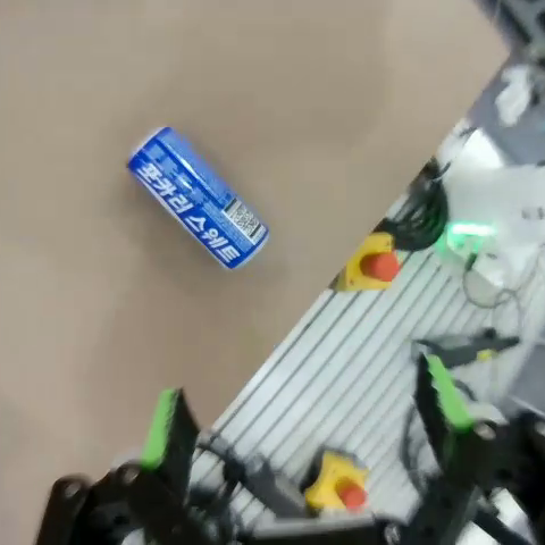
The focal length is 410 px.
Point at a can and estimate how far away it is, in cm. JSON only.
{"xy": [195, 212], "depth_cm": 33.0}
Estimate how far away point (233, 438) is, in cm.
55.7
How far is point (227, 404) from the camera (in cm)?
40.1
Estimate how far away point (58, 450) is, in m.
0.348
